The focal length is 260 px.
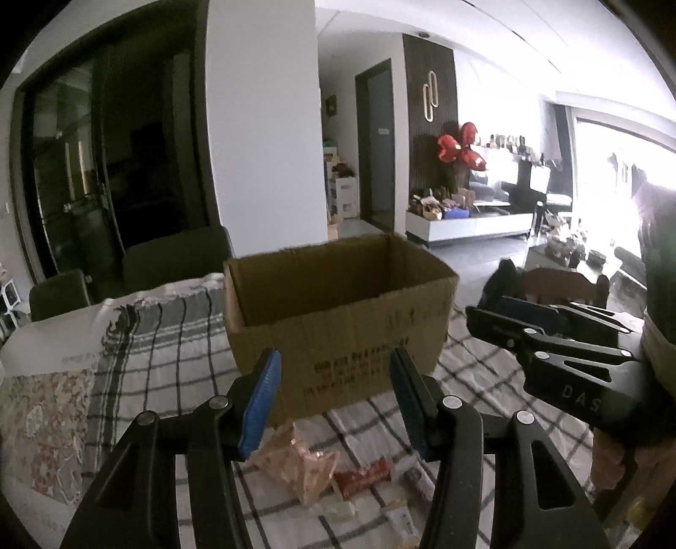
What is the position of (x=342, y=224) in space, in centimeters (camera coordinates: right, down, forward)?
(9.3, -82.2, 336.2)

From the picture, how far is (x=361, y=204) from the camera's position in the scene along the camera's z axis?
11.517 ft

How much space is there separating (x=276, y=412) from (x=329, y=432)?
0.208ft

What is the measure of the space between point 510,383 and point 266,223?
132.7cm

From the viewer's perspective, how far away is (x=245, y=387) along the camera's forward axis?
0.281 feet

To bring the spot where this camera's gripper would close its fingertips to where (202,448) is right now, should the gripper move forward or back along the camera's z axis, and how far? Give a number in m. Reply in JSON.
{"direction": "back", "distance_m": 0.076}

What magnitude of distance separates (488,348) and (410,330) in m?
0.20

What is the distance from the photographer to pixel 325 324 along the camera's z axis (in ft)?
0.69

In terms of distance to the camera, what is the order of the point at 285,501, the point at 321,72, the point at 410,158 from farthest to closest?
the point at 321,72 → the point at 410,158 → the point at 285,501

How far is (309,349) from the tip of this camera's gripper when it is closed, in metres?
0.09

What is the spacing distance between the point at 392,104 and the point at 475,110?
1002mm

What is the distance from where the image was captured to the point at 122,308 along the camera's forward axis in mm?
480

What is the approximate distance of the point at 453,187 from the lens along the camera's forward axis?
2.38 metres

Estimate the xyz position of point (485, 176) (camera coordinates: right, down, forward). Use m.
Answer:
(1.782, -1.316, 2.506)

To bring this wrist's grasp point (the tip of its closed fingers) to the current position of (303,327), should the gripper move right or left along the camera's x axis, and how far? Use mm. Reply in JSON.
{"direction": "left", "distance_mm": 25}

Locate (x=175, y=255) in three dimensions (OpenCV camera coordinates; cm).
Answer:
(-44.5, -8.8, 62.8)

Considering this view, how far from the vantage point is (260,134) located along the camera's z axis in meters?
1.12

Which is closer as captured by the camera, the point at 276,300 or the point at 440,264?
the point at 440,264

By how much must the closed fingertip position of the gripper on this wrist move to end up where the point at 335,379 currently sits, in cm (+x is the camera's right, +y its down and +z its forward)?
(0.1, 5.9, 12.2)

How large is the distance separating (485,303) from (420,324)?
0.35 m

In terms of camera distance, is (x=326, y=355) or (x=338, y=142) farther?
(x=338, y=142)

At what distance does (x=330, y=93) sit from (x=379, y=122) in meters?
1.50

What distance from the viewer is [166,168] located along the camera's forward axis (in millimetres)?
1165

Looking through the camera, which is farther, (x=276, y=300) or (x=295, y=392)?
(x=276, y=300)

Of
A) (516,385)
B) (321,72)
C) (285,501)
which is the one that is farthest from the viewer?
(321,72)

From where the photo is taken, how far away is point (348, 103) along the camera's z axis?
3033mm

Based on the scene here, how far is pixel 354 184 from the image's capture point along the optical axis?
11.205 ft
